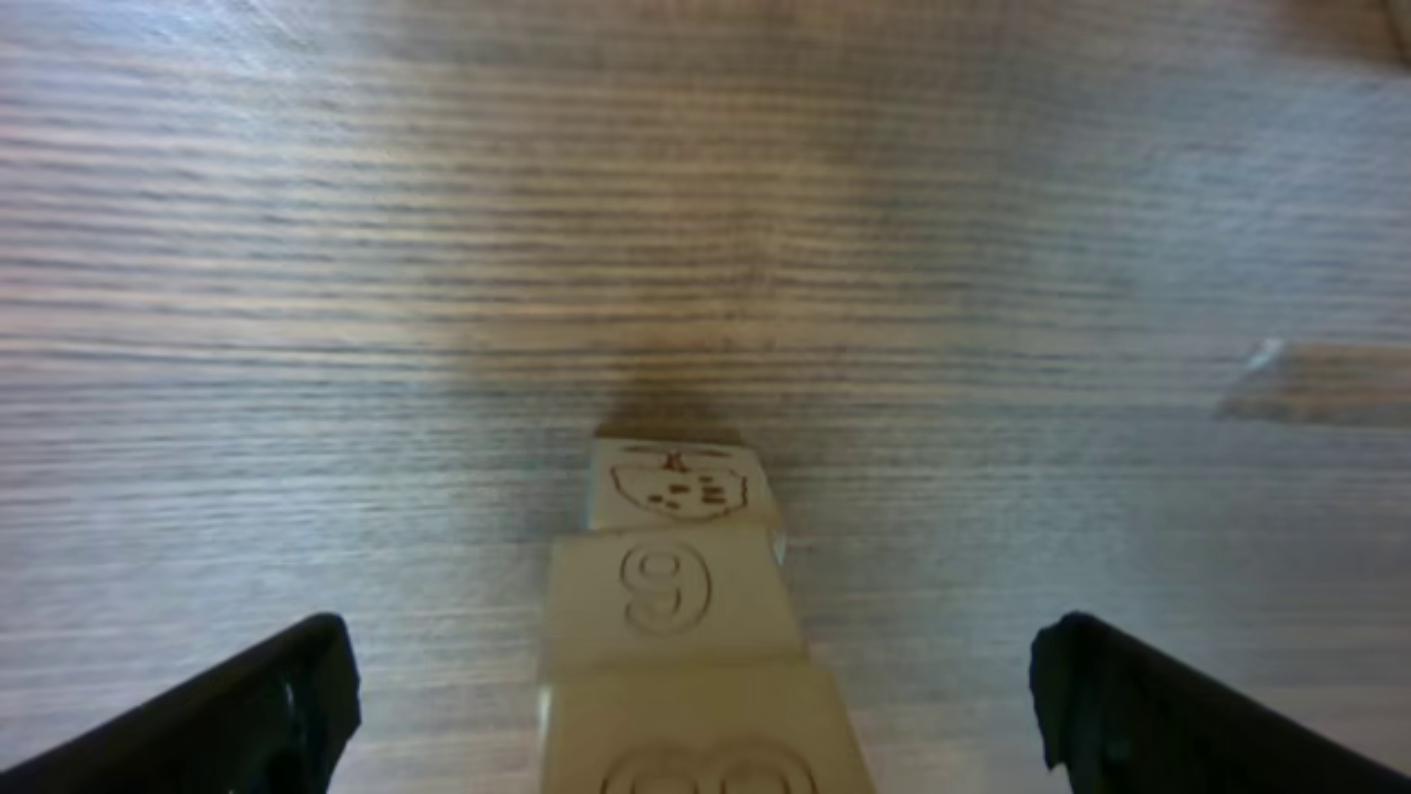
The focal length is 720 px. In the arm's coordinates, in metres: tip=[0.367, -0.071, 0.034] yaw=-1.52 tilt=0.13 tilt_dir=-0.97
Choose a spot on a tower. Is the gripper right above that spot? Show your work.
Tower: at (673, 601)
Going straight down, the gripper lands at: (676, 484)
Error right in the image ≈ -0.003 m
Error up in the image ≈ 0.010 m (measured parallel to the ground, though from here the point appears below the landing spot)
Image right, in the arm's axes = (cos(yaw), sin(yaw)) = (cos(-1.52), sin(-1.52)) = (0.051, -0.999)
Image up, in the arm's axes = (-sin(yaw), cos(yaw)) = (0.999, 0.051)
Move = error right × image right + error up × image up = -0.003 × (0.051, -0.999) + 0.010 × (0.999, 0.051) = (0.010, 0.004) m
New position = tip + move = (0.367, -0.071) + (0.010, 0.004) = (0.377, -0.067) m
Length of the move = √(0.010² + 0.004²) = 0.011 m
Lined up (within 0.02 m)? 0.011 < 0.02, so yes
